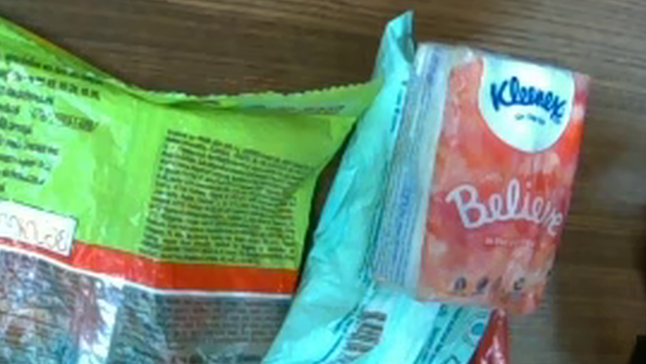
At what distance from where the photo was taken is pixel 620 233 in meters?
0.334

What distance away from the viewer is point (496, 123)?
0.223 meters

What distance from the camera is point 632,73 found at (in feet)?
1.065

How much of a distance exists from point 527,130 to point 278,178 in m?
0.076

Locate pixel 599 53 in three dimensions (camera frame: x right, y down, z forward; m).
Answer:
(0.109, -0.052, 0.317)

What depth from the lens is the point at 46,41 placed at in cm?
22.8

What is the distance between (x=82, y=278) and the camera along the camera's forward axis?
231 mm

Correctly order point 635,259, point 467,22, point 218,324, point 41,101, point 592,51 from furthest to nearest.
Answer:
point 635,259 → point 592,51 → point 467,22 → point 218,324 → point 41,101

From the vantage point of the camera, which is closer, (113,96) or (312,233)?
(113,96)

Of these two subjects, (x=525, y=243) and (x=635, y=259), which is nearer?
(x=525, y=243)

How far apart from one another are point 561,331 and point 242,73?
0.169m

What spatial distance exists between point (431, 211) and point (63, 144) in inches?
4.23

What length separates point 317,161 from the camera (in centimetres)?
24.6

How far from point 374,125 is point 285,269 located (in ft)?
0.181

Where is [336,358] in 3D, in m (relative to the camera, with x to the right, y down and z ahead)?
(0.003, 0.055, 0.255)

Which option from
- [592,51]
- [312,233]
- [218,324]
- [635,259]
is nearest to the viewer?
[218,324]

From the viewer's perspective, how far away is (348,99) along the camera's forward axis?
9.28 inches

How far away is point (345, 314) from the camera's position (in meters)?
0.251

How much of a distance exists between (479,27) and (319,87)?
0.224ft

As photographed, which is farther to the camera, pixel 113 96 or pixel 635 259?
pixel 635 259

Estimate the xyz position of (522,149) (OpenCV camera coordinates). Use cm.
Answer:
(5.6, -1.0, 22.7)

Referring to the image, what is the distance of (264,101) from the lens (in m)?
0.243

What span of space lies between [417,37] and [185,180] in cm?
10.7
